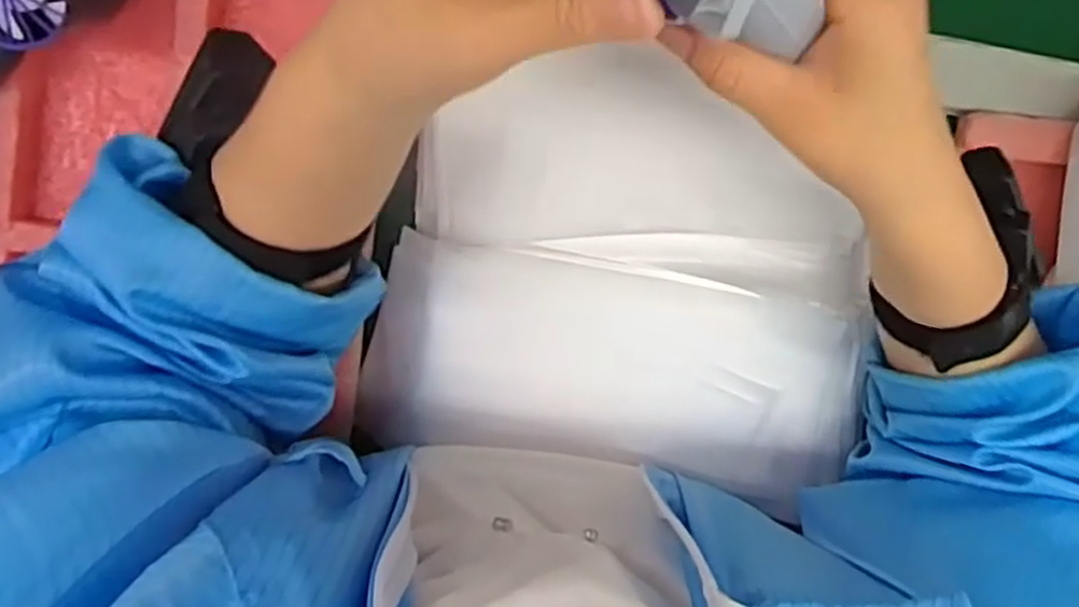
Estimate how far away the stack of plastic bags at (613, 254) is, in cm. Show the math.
Edges: (399, 238), (872, 329)
Actual size: about 25.4 cm
Size in the image = sqrt((872 - 399)^2 + (329 - 238)^2) = 482 px
Focal length: about 810 px
Distance from the camera = focal length * actual size / size in the image = 810 * 25.4 / 482 = 42.7 cm
